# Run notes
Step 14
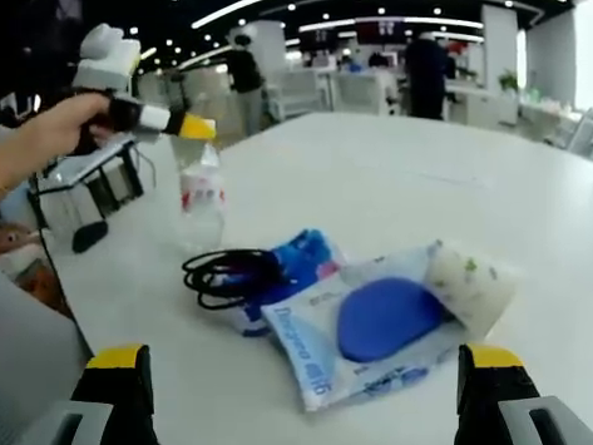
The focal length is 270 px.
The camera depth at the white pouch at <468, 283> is seventeen centimetres.
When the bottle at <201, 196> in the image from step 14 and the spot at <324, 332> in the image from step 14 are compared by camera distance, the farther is the bottle at <201, 196> in the image from step 14.
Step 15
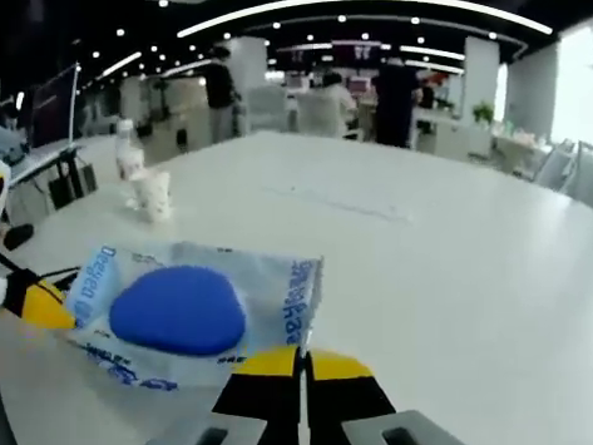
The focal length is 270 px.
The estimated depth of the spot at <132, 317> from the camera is sixteen centimetres.
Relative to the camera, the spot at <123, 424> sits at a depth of twelve centimetres.
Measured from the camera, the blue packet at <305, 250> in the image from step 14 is twenty-nine centimetres away.
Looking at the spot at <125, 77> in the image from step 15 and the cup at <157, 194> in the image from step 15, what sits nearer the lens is the cup at <157, 194> in the image from step 15.
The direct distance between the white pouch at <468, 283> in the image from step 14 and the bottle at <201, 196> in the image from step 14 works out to thirty centimetres.
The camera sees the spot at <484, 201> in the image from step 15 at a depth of fifty centimetres.
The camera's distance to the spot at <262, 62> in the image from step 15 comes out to four hundred forty-eight centimetres.
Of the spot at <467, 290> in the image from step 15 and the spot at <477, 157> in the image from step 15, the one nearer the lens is the spot at <467, 290> in the image from step 15.
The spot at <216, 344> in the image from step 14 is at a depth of twenty-three centimetres.
